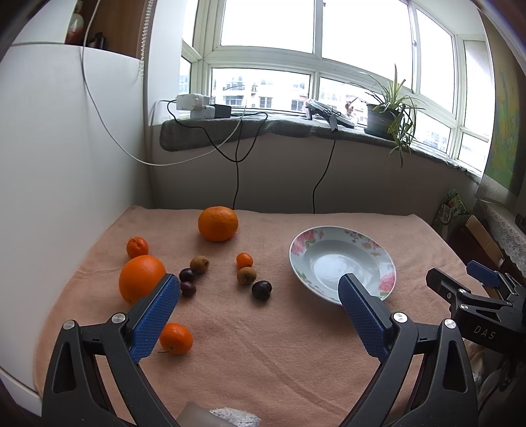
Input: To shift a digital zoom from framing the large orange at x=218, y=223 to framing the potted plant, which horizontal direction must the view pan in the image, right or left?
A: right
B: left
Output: A
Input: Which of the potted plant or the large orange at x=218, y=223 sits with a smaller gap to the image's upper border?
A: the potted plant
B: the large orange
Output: A
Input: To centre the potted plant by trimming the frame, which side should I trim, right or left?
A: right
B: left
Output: B
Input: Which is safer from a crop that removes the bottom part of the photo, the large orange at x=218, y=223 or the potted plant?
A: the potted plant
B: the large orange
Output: A
